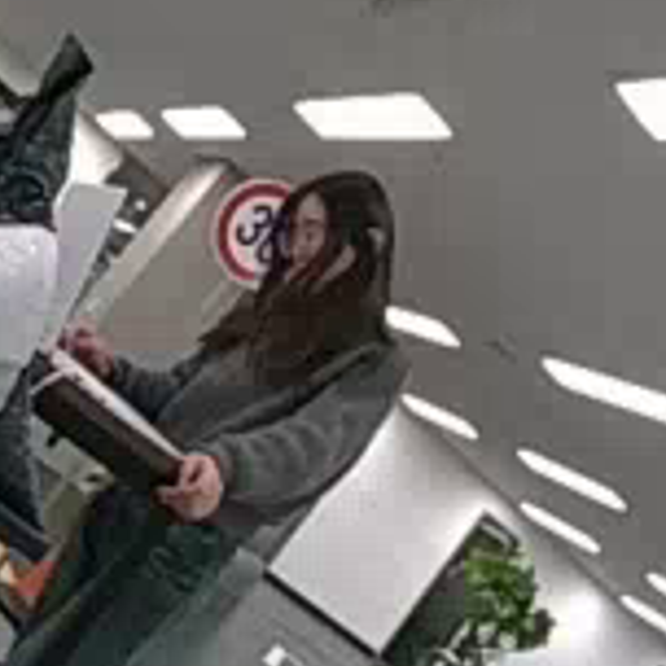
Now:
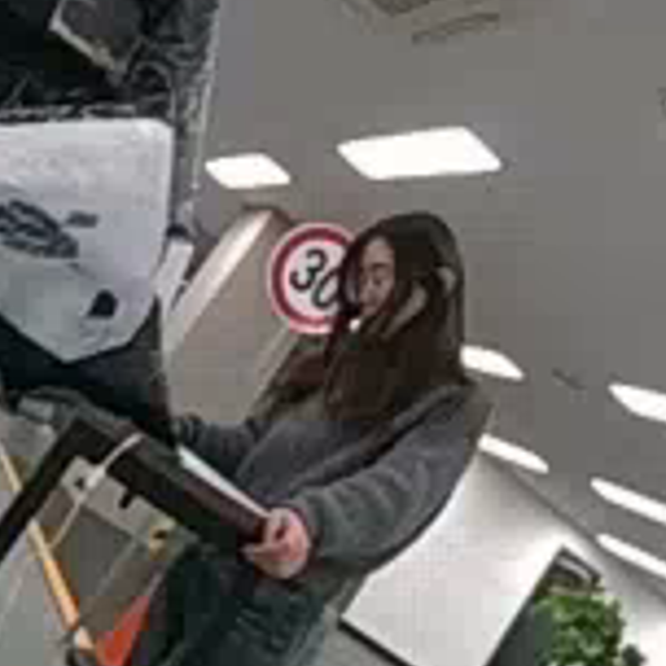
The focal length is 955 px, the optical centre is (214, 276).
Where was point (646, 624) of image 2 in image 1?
[559, 589]
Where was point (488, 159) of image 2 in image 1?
[439, 127]
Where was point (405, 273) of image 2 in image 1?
[336, 231]
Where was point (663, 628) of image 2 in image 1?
[575, 595]
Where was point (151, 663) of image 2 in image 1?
[64, 595]
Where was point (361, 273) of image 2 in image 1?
[294, 228]
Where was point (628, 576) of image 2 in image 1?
[546, 543]
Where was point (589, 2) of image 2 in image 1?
out of view
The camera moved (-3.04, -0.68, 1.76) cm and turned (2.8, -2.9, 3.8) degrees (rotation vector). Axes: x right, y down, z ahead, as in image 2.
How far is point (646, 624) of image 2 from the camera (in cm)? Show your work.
In image 1: (559, 589)
Lens distortion: small
Corrected for the turn = (559, 589) rotated by (-2.8, 2.9, -3.8) degrees = (644, 622)
Disparity in x = 644 − 646 = -2 px, too small to triangulate
Depth ≈ 661.9 cm
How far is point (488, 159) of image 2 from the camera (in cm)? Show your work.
In image 1: (439, 127)
Lens distortion: small
Corrected for the turn = (439, 127) rotated by (-2.8, 2.9, -3.8) degrees = (480, 157)
Disparity in x = 480 − 488 = -8 px, too small to triangulate
Depth ≈ 399.0 cm
